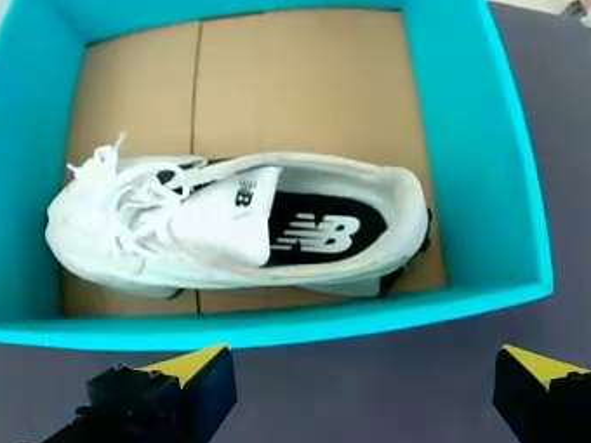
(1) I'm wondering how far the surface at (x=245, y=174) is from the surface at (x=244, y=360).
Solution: 16.2 cm.
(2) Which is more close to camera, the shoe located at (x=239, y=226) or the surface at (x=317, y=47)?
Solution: The shoe located at (x=239, y=226).
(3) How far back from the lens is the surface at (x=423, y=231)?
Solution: 18.7 cm.
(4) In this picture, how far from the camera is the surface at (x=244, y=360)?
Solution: 28.6 cm.
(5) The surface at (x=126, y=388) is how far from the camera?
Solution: 7.2 cm.
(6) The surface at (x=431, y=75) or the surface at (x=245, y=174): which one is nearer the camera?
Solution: The surface at (x=245, y=174).
